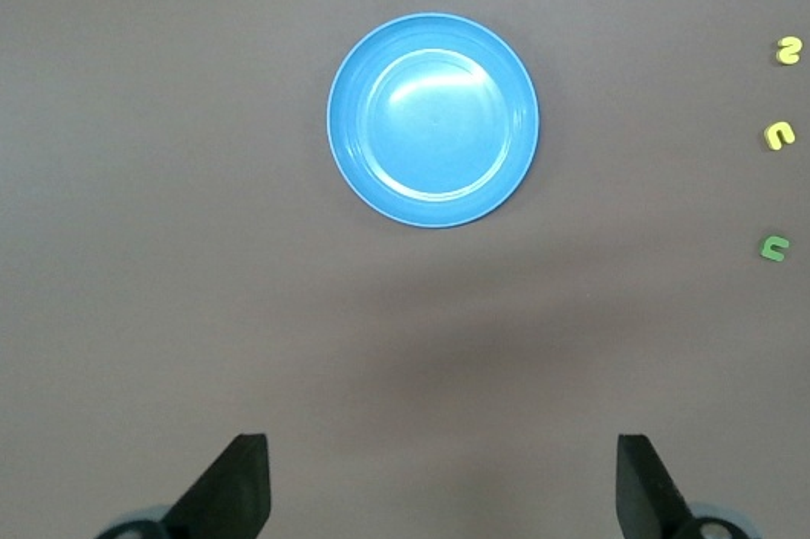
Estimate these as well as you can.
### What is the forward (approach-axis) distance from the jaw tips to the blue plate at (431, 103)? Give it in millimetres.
That'd be 415 millimetres.

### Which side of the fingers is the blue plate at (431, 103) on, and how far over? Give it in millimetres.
From here, 38 millimetres left.

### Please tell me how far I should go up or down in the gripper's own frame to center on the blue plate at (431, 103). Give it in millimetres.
Move the gripper 141 millimetres up.

